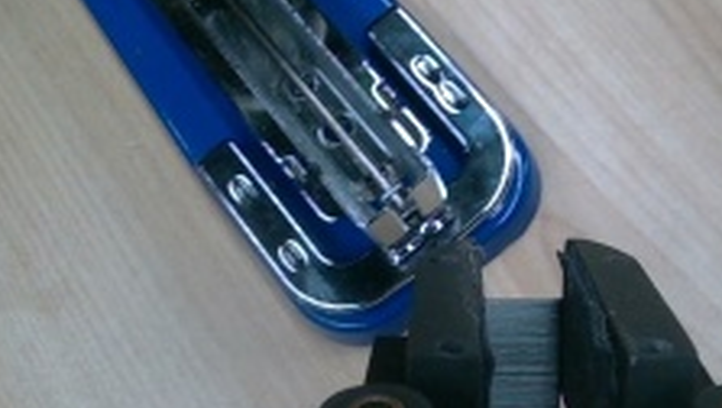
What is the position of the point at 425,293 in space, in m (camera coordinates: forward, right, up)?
(0.085, 0.008, -0.011)

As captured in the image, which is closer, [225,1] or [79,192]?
[225,1]

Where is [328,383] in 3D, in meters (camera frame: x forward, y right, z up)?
(0.146, -0.006, -0.037)

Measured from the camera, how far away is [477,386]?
7.3 centimetres

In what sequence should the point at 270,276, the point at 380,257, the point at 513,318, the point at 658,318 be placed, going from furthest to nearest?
the point at 270,276 > the point at 380,257 > the point at 513,318 > the point at 658,318

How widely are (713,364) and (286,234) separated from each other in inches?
3.44

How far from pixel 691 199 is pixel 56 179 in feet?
0.464

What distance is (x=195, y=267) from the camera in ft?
0.523

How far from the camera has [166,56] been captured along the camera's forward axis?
16.1 centimetres

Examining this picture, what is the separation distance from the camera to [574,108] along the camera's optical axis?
0.490 feet

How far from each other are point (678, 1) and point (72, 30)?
141 millimetres

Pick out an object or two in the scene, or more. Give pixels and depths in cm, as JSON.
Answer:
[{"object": "magazine", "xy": [403, 225], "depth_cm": 12.1}]

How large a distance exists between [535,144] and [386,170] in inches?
1.65

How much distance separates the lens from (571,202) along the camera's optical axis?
144 millimetres

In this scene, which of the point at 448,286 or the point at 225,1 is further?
the point at 225,1

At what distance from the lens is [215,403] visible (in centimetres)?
15.1

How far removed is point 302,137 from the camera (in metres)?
0.135

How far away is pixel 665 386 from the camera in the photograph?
6.8 cm
